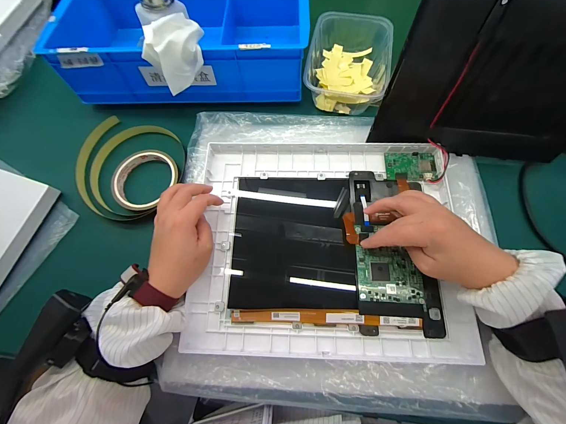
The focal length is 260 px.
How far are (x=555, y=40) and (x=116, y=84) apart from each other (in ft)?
1.633

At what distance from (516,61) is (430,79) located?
0.076m

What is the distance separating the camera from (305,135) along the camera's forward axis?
1.204ft

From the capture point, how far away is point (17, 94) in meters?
0.418

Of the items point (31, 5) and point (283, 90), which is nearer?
point (283, 90)

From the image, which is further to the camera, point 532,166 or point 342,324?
point 532,166

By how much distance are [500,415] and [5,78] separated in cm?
77.9

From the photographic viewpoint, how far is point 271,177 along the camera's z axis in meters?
0.344

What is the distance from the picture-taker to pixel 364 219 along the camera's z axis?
312mm

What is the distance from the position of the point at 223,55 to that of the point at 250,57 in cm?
3.5

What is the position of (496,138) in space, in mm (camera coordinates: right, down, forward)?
(281, -97, 346)

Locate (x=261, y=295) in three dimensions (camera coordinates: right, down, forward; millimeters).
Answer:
(-103, 388, 1202)

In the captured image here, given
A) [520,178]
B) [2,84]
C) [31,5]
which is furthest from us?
[31,5]

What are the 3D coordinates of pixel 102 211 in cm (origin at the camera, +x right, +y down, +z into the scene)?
(-24.2, -0.1, 34.2)

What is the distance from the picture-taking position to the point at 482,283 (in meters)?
0.229

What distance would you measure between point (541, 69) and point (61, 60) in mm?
550

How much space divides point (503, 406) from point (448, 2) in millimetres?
381

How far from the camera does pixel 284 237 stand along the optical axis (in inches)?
45.00

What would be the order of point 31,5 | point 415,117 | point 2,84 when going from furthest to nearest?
point 31,5
point 2,84
point 415,117

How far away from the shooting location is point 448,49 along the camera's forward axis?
0.251 metres

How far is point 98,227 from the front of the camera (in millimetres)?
345

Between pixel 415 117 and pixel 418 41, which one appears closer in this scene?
pixel 418 41

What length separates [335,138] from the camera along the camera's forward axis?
365mm
